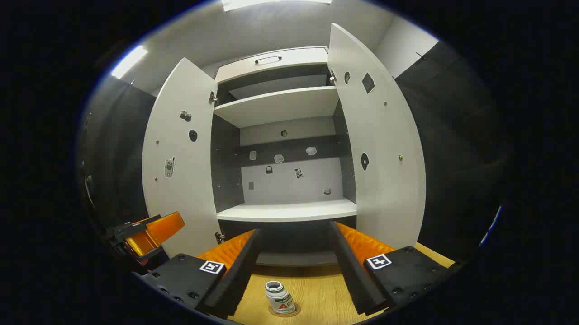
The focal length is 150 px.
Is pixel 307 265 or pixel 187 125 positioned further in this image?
pixel 307 265

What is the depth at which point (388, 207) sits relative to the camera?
0.698 feet

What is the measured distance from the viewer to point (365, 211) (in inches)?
12.75

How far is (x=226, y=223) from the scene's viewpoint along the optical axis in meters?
0.503

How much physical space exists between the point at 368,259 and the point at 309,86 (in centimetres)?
75.0

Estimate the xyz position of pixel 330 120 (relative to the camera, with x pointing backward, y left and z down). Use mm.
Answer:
(-696, -210, -266)

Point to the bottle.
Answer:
(279, 297)

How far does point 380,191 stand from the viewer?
249 millimetres

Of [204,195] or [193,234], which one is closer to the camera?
[193,234]

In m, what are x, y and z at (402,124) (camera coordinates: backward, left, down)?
(-0.152, -0.160, -0.067)

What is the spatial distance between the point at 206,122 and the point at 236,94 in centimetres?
28.5

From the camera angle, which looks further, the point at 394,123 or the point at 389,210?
the point at 389,210

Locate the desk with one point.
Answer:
(316, 289)

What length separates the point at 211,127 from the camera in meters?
0.480

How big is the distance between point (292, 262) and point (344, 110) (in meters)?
0.639

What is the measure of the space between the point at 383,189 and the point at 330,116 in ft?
1.893

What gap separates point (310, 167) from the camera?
70.9 cm

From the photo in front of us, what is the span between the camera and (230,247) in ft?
0.325

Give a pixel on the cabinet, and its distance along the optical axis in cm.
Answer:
(280,135), 72.4 cm

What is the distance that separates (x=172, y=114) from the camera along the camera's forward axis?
274mm
